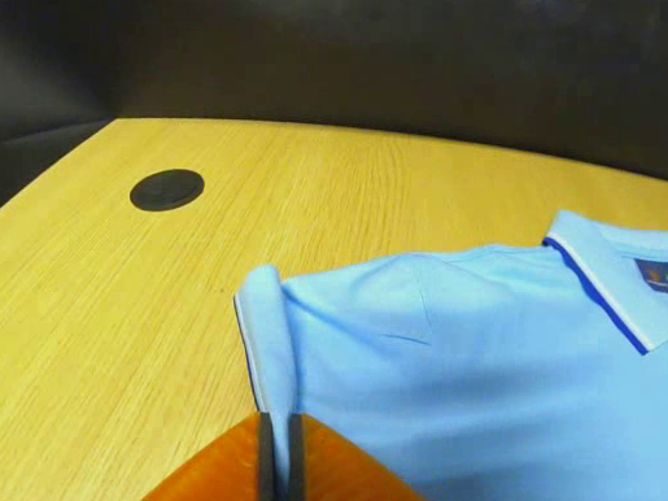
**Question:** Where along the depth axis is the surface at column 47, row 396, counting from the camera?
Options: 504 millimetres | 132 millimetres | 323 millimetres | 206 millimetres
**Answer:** 132 millimetres

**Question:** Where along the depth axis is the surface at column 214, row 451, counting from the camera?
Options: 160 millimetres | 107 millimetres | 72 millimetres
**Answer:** 107 millimetres

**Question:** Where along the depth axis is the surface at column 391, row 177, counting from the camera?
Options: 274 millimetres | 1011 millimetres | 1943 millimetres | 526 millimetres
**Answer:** 274 millimetres

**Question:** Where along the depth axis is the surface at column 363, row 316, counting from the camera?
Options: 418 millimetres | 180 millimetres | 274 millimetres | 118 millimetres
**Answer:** 180 millimetres

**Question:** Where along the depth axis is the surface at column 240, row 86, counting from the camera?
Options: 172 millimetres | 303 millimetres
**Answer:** 303 millimetres

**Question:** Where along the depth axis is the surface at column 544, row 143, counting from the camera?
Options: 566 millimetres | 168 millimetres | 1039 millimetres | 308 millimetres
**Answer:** 308 millimetres

